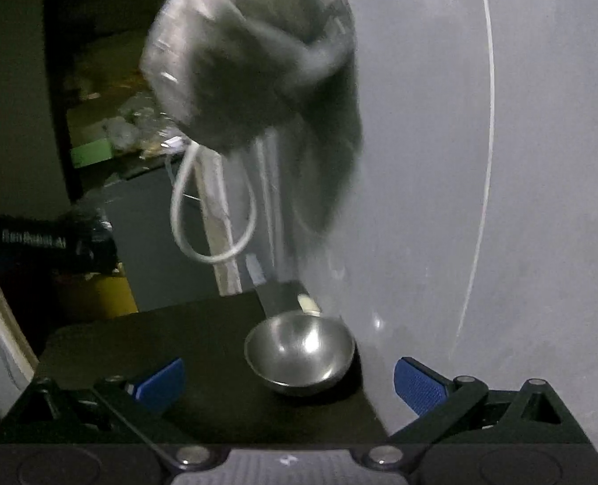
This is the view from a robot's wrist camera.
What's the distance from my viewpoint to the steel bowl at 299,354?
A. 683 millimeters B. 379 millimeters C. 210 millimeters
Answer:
B. 379 millimeters
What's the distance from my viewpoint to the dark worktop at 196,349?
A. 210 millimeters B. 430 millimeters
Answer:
B. 430 millimeters
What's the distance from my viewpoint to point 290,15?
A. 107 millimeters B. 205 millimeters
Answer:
B. 205 millimeters
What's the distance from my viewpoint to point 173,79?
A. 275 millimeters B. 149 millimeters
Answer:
A. 275 millimeters
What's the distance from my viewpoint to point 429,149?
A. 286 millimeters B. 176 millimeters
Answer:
B. 176 millimeters
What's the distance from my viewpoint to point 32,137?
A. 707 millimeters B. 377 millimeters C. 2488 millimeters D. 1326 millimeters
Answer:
D. 1326 millimeters
